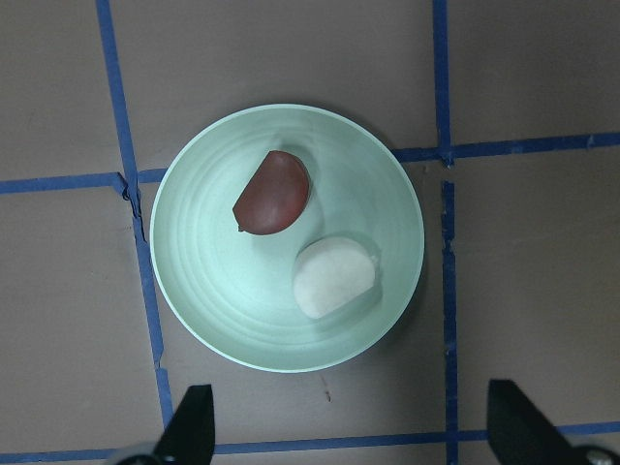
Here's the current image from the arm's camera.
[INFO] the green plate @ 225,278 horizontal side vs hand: left
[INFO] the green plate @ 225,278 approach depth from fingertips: 0.19 metres
